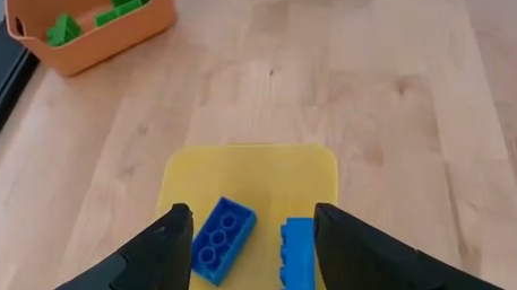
Is the gripper more to the left than the yellow bin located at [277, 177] is? Reply YES or NO.
Answer: YES
how far do the fingers have to go forward to get to the yellow bin
(Unit: centimeters) Digits only.
Answer: 17.9
